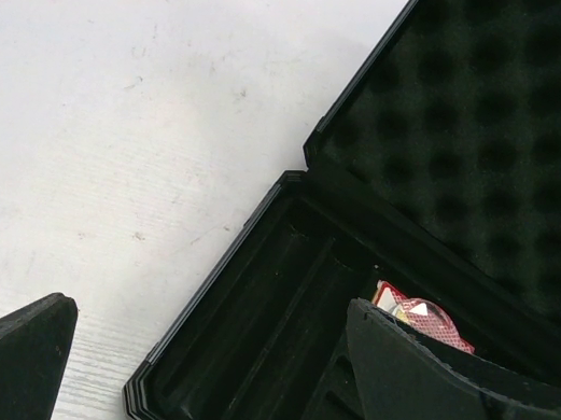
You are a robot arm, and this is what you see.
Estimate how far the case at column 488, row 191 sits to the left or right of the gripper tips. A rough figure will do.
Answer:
8 in right
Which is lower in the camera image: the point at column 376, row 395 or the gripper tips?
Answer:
the point at column 376, row 395
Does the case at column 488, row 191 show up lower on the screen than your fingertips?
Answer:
no
